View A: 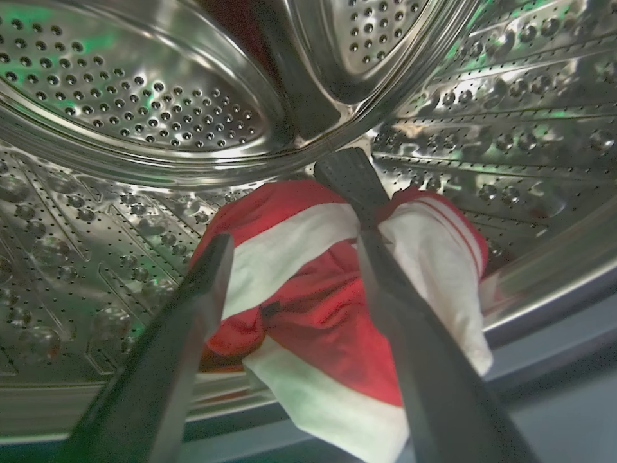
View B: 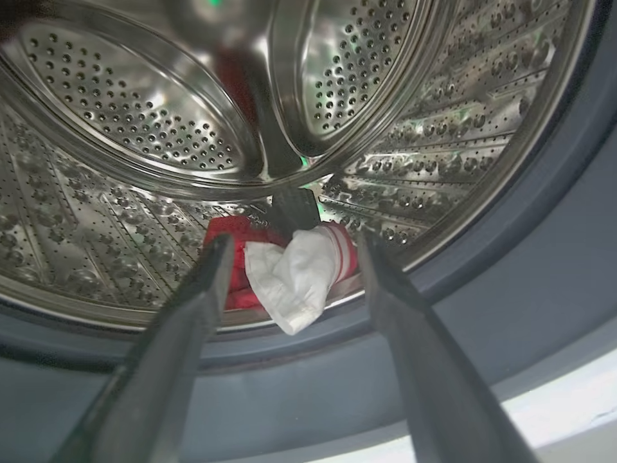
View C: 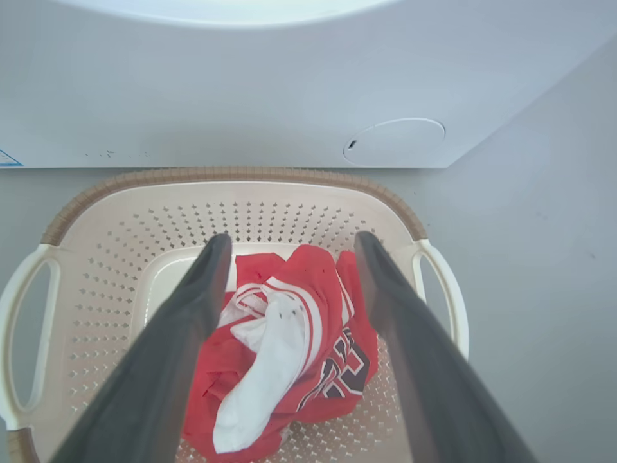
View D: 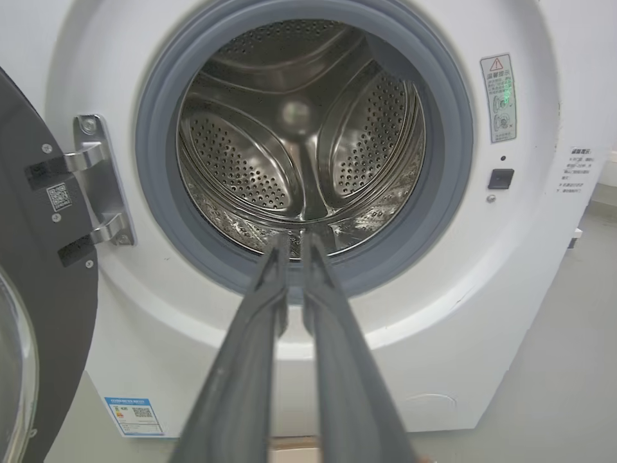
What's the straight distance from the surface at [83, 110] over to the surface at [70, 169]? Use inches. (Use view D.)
About 2.3 in
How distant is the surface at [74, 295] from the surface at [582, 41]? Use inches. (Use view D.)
About 19.7 in
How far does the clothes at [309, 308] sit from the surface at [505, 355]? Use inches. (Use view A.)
About 3.5 in
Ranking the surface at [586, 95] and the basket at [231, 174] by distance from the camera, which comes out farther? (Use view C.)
The surface at [586, 95]
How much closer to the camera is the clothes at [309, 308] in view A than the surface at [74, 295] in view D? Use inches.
5.5 in
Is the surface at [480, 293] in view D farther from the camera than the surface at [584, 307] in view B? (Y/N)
Y
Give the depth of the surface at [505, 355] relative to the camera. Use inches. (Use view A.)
About 5.6 in
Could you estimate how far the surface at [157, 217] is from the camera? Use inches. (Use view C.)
About 11.2 in
